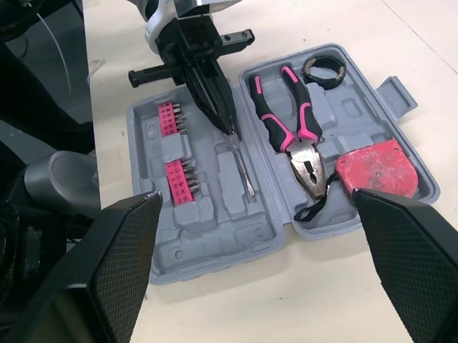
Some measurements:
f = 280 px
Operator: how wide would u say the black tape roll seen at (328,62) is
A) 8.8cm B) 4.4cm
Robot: B)
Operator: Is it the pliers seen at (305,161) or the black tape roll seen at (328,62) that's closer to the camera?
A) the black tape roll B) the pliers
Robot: B)
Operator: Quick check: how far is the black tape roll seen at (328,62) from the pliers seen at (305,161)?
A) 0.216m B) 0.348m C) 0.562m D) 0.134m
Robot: D)
